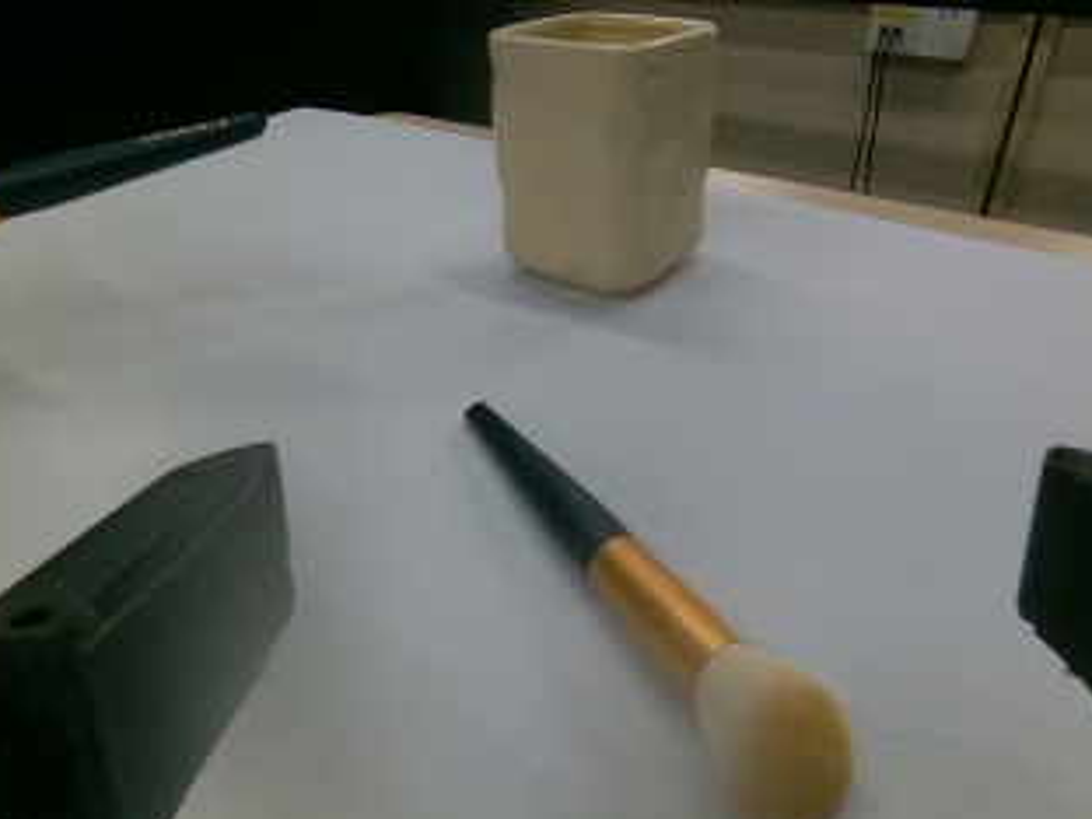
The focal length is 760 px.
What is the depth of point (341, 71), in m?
1.16
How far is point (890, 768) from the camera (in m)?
0.16
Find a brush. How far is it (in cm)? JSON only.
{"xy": [778, 740], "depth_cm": 14.5}
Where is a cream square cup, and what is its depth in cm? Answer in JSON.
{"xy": [603, 78], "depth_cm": 29.5}
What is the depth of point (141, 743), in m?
0.06
